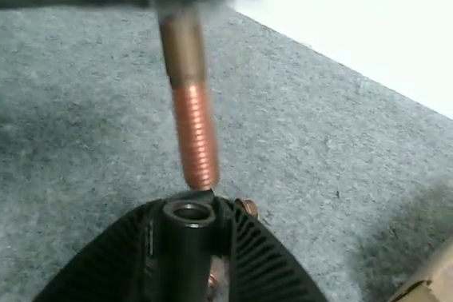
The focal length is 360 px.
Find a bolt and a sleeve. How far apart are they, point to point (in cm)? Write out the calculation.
Bolt: at (191, 132), depth ≈ 9.4 cm
Sleeve: at (185, 256), depth ≈ 10.6 cm
Offset across the image ≈ 3.6 cm
Depth offset = 10.6 − 9.4 = 1.2 cm
Straight-line distance = √(offset across the image² + depth offset²) = √(3.6² + 1.2²) = 3.8 cm
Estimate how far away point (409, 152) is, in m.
0.339
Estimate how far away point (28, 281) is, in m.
0.187
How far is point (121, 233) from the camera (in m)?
0.101
